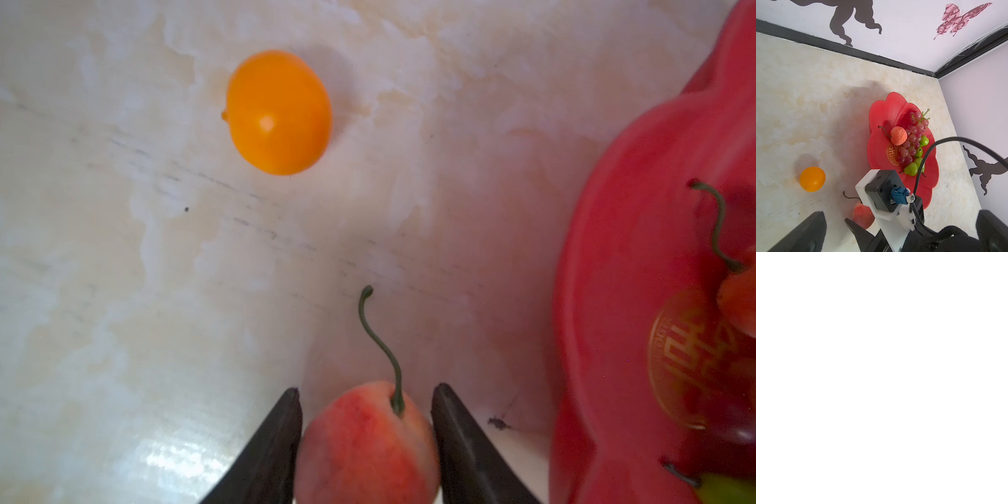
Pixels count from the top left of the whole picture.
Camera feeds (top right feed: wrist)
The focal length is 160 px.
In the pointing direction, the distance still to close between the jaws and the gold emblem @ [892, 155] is 0.263 metres.
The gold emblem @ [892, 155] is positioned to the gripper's left.
